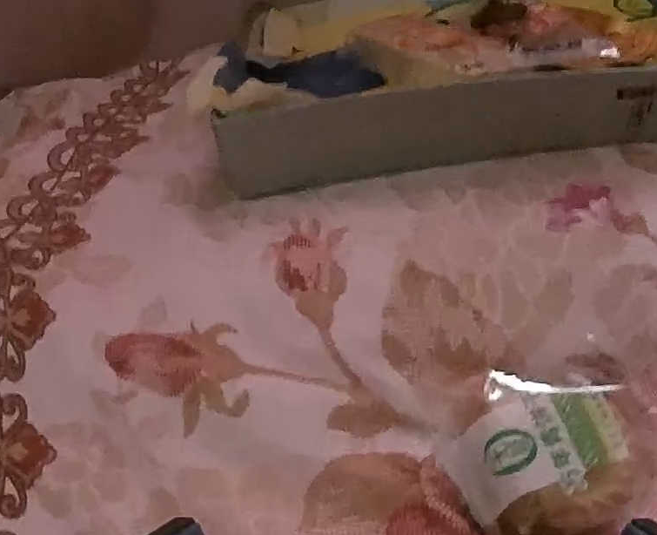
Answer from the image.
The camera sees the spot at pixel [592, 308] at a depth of 0.21 m.
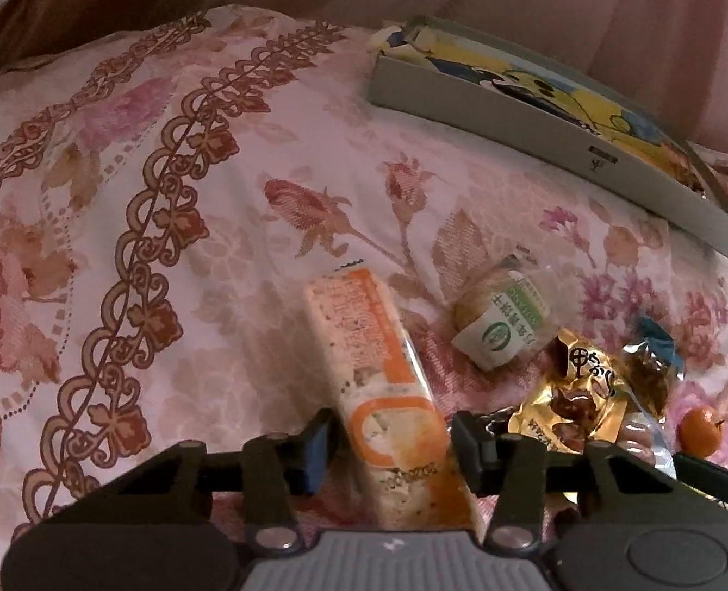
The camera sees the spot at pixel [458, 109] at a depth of 0.25 m.
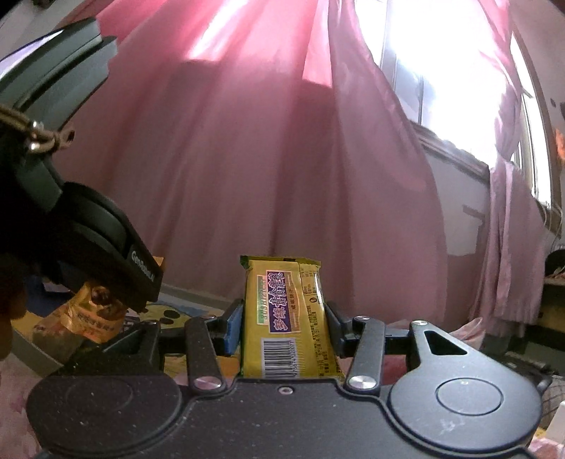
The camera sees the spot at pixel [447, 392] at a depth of 0.05 m.
